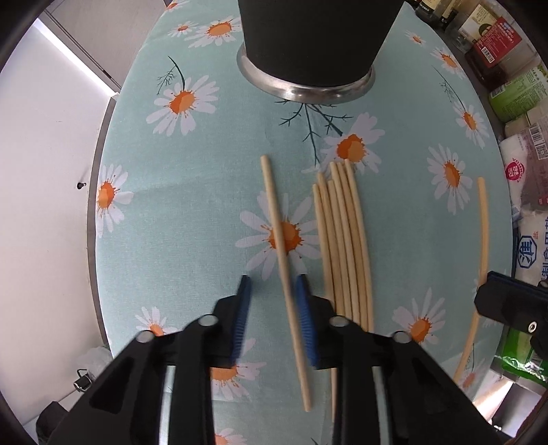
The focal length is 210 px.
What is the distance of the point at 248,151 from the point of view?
132 millimetres

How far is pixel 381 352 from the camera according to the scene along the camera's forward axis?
6.2cm

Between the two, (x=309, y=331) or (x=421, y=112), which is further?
(x=421, y=112)

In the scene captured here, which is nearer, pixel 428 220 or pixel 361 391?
pixel 361 391

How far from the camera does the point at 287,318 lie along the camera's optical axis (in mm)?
127

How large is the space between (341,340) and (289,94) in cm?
15.3

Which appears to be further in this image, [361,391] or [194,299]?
[194,299]

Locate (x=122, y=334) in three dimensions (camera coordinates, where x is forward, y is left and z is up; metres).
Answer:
(0.126, 0.128, -0.089)

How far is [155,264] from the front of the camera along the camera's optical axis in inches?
5.07

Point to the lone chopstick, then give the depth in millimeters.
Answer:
[279, 236], 130 millimeters

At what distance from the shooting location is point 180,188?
0.131 meters

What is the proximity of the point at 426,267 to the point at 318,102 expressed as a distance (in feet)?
0.481

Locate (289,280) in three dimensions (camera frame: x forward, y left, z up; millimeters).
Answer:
(128, -8, -32)

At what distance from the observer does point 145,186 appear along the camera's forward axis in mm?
131

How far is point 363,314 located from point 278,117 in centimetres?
14.6

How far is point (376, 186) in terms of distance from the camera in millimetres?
131

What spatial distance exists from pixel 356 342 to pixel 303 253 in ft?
0.233

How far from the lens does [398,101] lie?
134 mm
